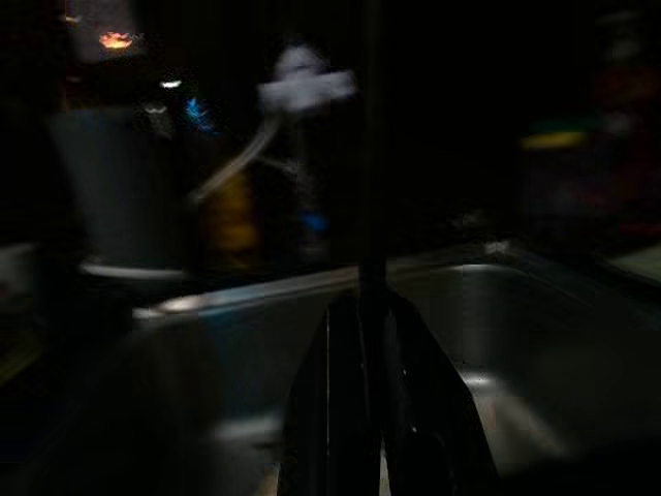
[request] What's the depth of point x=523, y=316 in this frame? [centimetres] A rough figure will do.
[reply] about 51 cm
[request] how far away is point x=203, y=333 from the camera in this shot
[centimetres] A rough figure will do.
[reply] about 55 cm
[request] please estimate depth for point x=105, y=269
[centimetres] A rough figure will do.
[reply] about 52 cm
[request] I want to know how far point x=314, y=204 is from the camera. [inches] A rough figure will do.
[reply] about 23 in
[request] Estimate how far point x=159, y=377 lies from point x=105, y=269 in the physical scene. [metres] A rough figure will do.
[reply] about 0.15 m
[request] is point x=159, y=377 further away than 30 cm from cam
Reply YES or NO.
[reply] YES
